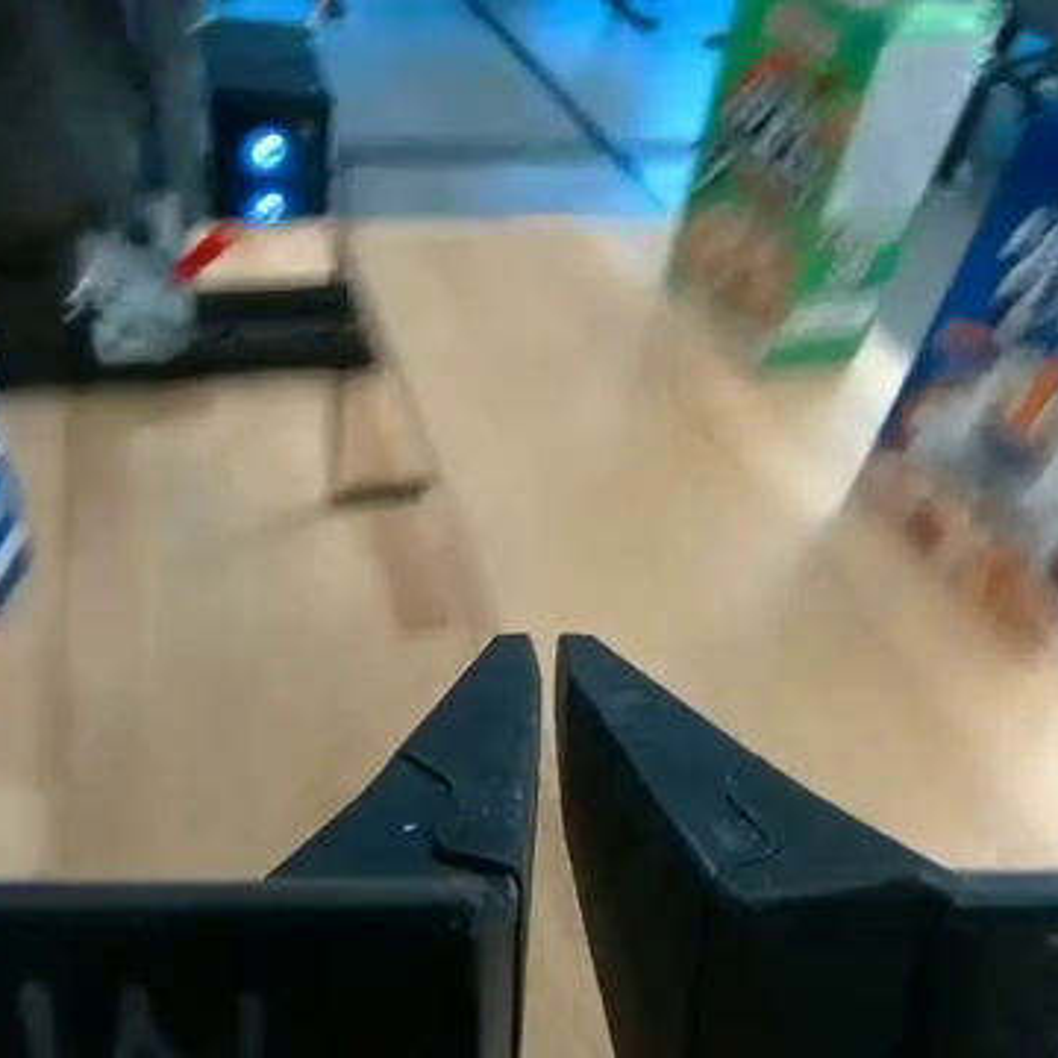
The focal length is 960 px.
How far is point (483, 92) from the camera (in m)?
3.322
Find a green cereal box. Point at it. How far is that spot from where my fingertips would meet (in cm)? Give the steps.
Where the fingertips would meet: pixel (566, 686), depth ≈ 10.9 cm
Green cereal box: pixel (847, 72), depth ≈ 27.7 cm
Ahead = object depth − fingertip depth = 27.7 − 10.9 = 16.8 cm
Right of the fingertips ≈ 9.9 cm
Down from the fingertips ≈ -15.0 cm
Total distance = √(ahead² + right² + down²) = √(16.8² + 9.9² + (-15.0)²) = 24.6 cm
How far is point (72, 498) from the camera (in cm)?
46.6
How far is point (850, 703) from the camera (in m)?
0.236
